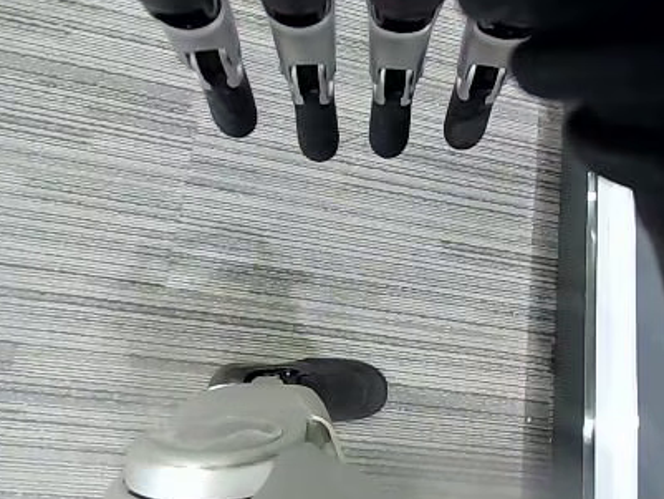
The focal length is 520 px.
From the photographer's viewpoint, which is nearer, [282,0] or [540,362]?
[282,0]

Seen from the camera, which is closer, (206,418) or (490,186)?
(206,418)

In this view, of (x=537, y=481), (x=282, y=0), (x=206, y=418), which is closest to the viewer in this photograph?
(x=282, y=0)

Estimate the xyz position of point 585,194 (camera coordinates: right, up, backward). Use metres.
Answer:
(0.276, 0.060, -0.545)

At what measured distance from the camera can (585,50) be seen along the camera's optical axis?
2.43 inches

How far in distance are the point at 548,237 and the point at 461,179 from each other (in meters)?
0.14

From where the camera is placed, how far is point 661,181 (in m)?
0.07

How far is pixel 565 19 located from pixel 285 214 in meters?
0.54

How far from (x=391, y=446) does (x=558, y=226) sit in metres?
0.35

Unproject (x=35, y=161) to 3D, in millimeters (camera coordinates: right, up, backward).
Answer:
(-304, 91, -561)

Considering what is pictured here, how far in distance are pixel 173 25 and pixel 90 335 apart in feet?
1.62

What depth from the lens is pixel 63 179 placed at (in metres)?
0.56

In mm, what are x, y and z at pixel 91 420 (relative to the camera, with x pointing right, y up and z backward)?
(-237, -169, -537)

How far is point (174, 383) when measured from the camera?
551 mm

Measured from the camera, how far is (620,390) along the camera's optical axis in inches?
18.94

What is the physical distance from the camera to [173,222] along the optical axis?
1.882 feet

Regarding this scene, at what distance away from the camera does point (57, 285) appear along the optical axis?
0.55 metres

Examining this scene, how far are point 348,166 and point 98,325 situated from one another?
1.046 feet

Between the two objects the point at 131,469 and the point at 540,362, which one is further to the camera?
the point at 540,362

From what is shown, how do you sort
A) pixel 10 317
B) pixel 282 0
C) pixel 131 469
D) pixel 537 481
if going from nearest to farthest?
pixel 282 0 < pixel 131 469 < pixel 10 317 < pixel 537 481

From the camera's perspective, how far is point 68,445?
0.53 m

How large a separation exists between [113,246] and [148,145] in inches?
4.55

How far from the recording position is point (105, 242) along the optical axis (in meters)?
0.56
